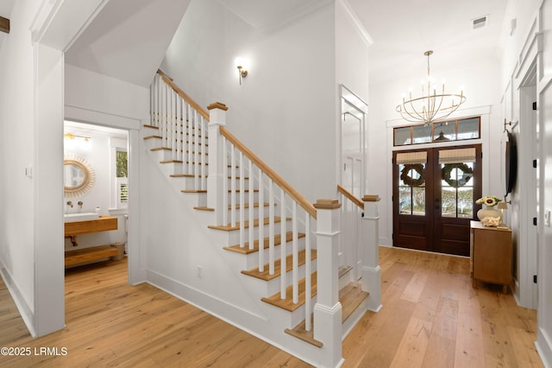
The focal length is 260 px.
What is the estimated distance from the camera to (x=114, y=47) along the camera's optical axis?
3057 millimetres

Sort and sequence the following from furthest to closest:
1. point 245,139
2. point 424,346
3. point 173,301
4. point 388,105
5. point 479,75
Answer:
point 388,105, point 479,75, point 245,139, point 173,301, point 424,346

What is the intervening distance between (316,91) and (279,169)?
1.06 meters

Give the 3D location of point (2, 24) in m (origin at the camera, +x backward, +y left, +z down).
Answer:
(-3.11, 3.22, -1.87)

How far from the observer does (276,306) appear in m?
2.18

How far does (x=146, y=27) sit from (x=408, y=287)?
4.56m

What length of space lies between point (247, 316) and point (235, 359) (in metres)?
0.41

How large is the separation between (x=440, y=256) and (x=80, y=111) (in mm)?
6148

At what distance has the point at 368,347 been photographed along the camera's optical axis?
2.21 metres

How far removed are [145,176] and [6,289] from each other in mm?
2206

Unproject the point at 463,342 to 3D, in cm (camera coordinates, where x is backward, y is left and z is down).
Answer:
(-227, -161, 136)

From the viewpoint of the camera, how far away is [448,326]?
8.29ft

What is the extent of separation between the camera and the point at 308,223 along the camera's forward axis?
6.80 feet

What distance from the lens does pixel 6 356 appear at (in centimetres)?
209

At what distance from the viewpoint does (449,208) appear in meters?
5.11

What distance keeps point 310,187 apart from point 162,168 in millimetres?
1858

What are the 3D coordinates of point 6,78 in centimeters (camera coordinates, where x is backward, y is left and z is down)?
(-334, 341, -133)

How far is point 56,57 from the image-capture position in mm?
2377

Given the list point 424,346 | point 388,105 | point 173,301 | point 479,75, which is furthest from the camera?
point 388,105

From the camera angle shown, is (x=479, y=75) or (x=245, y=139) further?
(x=479, y=75)

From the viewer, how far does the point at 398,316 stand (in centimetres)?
271

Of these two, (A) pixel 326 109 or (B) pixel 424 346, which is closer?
(B) pixel 424 346
